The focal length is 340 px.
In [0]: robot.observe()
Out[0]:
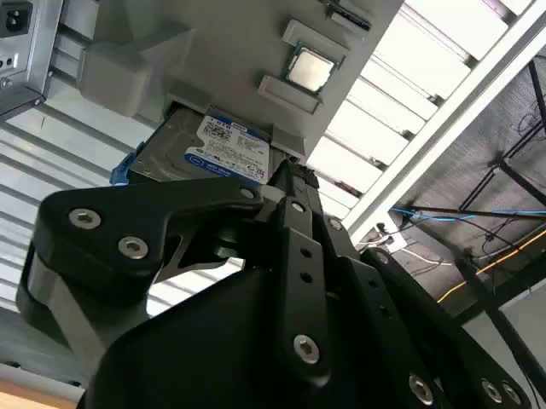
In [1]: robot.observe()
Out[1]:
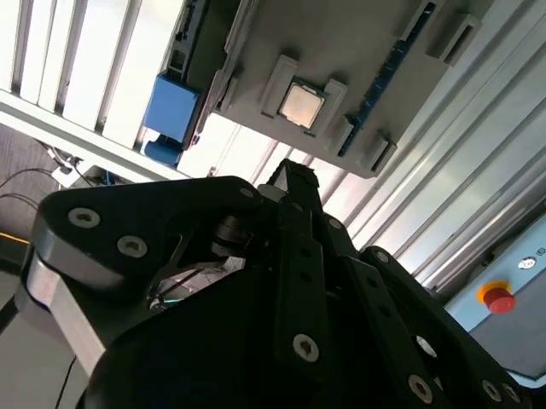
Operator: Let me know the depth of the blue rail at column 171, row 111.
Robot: 0.162 metres.
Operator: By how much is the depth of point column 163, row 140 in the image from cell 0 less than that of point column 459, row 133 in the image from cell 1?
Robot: 0.107 metres.
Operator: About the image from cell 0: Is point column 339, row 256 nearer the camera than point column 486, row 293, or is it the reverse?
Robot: Point column 339, row 256.
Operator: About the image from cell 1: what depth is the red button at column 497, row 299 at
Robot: 0.365 metres.
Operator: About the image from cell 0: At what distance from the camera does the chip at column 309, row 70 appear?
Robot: 0.283 metres.
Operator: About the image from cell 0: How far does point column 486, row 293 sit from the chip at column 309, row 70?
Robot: 1.289 metres.
